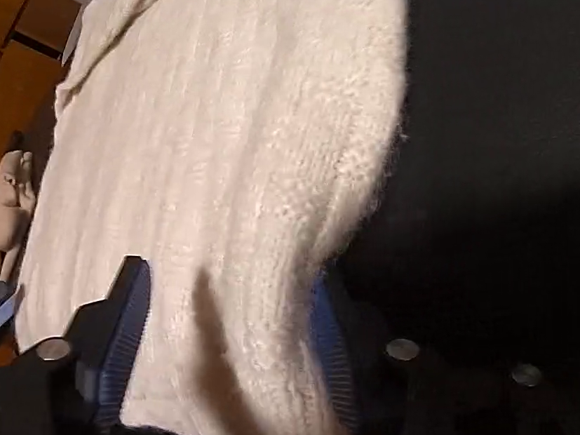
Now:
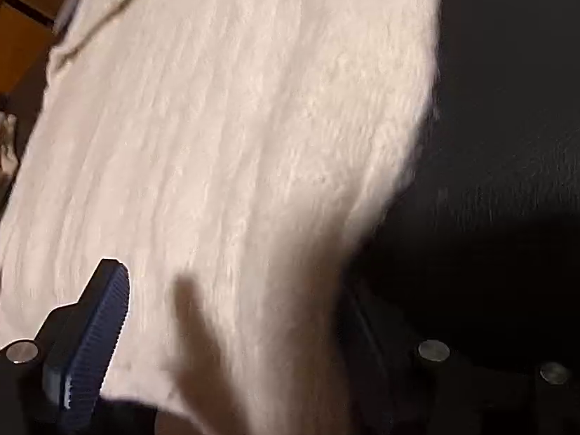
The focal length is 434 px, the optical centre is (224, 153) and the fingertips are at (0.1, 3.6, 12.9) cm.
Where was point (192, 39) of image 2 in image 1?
[180, 69]
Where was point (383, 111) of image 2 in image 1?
[349, 135]
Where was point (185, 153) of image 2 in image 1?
[177, 186]
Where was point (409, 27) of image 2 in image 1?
[375, 42]
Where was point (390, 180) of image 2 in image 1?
[356, 208]
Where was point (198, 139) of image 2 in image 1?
[188, 171]
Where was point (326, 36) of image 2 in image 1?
[292, 61]
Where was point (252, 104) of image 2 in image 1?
[235, 134]
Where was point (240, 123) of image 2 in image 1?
[225, 153]
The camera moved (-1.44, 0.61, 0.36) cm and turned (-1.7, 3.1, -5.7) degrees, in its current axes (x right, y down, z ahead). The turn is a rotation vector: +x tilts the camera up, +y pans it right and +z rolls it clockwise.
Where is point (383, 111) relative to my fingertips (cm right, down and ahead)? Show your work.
Match in image 1: (349, 135)
Lens distortion: small
Corrected for the turn = (349, 135) rotated by (1.7, -3.1, 5.7) degrees = (326, 134)
Parallax in x = 326 − 383 = -57 px
Pixels from centre = 326 − 224 = 102 px
Depth = (focal length × move right − pixels from centre × move ahead) / parallax = (434 × (-1.44) − 102 × 0.36) / (-57) = (-624.96 − 36.72) / (-57) = -661.68 / (-57) = 11.6 cm
Right of the camera ≈ 4.5 cm
Down from the camera ≈ -1.2 cm
Offset = (right, down, depth) − fingertips = (4.5, -1.2, 11.6) − (0.1, 3.6, 12.9) = (4.4, -4.8, -1.3) cm
Between the fingers? no
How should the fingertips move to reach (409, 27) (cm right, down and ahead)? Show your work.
Match in image 1: (375, 42)
Lens distortion: too large to triangulate
Depth by eye ≈ 12.8 cm
Right of the camera ≈ 6.0 cm
Down from the camera ≈ -4.1 cm
Offset = (right, down, depth) − fingertips = (6.0, -4.1, 12.8) − (0.1, 3.6, 12.9) = (5.9, -7.7, -0.1) cm
Between the fingers? no
